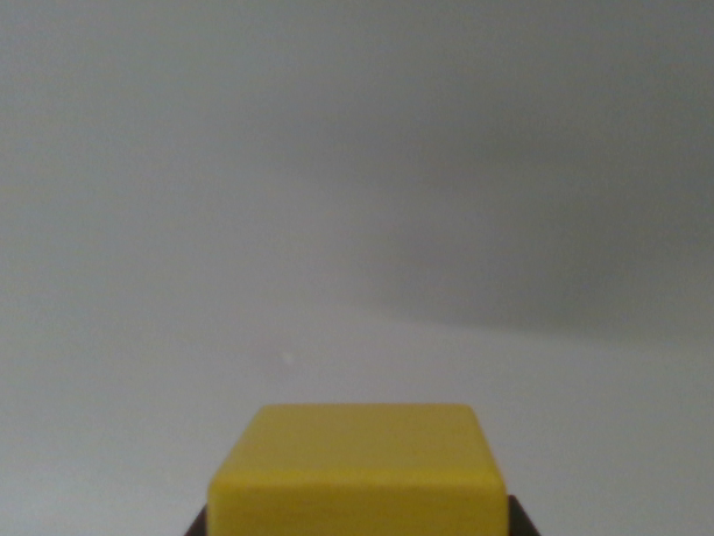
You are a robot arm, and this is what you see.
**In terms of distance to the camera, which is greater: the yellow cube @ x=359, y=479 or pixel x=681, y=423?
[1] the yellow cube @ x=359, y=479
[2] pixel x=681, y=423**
[2] pixel x=681, y=423

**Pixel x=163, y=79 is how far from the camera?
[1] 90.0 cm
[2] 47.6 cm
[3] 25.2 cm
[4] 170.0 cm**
[3] 25.2 cm

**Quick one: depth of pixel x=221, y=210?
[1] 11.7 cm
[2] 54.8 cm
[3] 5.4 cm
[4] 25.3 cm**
[4] 25.3 cm

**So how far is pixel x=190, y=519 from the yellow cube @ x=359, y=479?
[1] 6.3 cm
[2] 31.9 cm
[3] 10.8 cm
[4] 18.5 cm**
[4] 18.5 cm

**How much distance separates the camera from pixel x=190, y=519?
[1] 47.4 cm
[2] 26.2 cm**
[2] 26.2 cm

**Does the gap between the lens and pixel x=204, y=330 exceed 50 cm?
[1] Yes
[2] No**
[2] No

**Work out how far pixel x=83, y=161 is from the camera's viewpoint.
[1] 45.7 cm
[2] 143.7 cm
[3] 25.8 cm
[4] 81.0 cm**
[3] 25.8 cm

